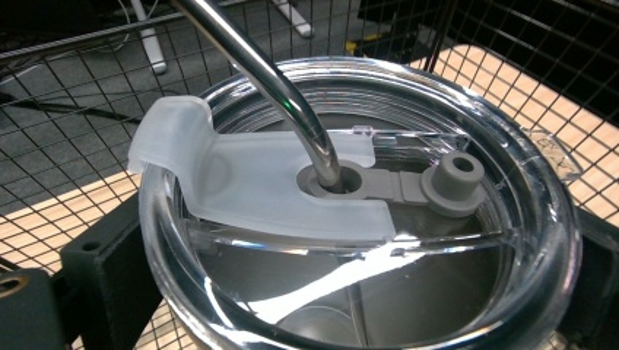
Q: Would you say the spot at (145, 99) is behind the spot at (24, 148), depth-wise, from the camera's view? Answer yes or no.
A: yes
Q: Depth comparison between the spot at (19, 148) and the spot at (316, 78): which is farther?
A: spot at (19, 148)
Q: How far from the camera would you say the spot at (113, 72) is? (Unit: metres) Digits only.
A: 1.44
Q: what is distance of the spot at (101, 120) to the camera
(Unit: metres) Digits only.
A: 1.25
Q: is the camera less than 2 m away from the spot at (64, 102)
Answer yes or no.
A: yes
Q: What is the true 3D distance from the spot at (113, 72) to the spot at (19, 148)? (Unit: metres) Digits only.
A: 0.50
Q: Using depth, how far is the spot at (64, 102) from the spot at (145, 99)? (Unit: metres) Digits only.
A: 0.31
